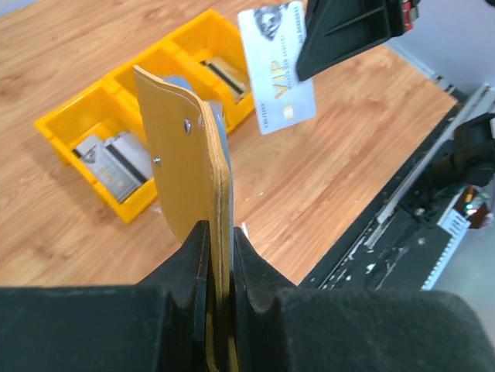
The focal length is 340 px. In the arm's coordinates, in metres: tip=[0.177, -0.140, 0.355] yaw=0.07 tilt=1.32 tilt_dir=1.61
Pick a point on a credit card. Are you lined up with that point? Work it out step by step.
Credit card: pixel (272, 25)
Where the gripper would land if lowered straight down: (191, 310)
Offset right in the image ≈ 0.033 m
Offset up in the image ≈ 0.156 m
Image right, in the arm's axes = (cos(yaw), sin(yaw)) = (cos(0.07), sin(0.07)) = (0.998, 0.070)
Image up, in the arm's axes = (-sin(yaw), cos(yaw)) = (-0.070, 0.998)
Move = offset right * image right + offset up * image up = 0.033 * (0.998, 0.070) + 0.156 * (-0.070, 0.998) = (0.022, 0.158) m
New position = tip + move = (0.177, -0.140) + (0.022, 0.158) = (0.199, 0.018) m
Length of the move = sqrt(0.022^2 + 0.158^2) = 0.160 m
Lined up (within 0.02 m)? 0.160 >= 0.02, so no
